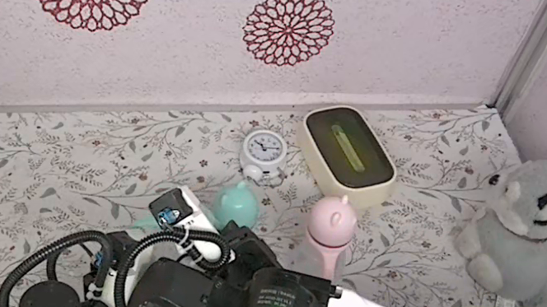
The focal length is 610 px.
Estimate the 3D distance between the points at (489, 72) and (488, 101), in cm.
8.2
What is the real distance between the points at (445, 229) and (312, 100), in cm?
37.3
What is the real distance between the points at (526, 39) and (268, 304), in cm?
94.3
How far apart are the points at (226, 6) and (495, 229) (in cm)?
58.0
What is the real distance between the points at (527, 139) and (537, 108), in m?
0.064
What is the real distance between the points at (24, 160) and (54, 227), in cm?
17.1
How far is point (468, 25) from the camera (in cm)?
114.0
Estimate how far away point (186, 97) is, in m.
1.269
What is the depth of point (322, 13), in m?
1.119
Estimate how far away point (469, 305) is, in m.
0.968
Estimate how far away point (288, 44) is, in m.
1.178
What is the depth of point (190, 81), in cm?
123.7
